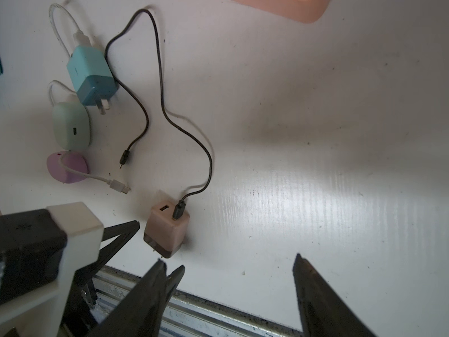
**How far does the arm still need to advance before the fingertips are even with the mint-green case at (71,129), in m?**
Approximately 0.171 metres

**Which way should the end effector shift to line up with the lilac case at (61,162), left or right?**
Left

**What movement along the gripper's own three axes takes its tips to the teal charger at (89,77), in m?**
0.147 metres to the left, 0.075 metres up and 0.152 metres forward

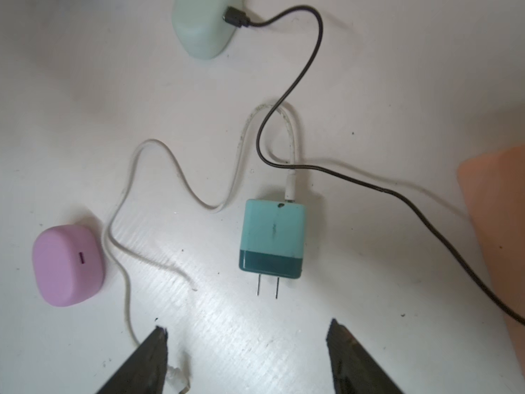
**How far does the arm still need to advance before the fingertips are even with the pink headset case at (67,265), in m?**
Approximately 0.077 metres

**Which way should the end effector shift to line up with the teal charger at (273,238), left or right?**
Right

